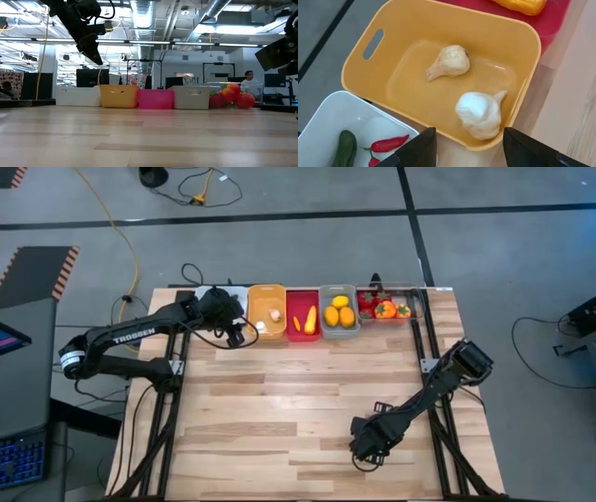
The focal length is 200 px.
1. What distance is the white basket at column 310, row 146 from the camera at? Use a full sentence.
Seen from the camera, the white basket at column 310, row 146 lies at a depth of 231 mm.
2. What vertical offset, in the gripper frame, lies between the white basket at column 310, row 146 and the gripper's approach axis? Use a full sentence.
In the gripper's own frame, the white basket at column 310, row 146's up/down displacement from the approach line is 72 mm down.
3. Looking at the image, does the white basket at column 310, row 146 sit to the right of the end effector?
no
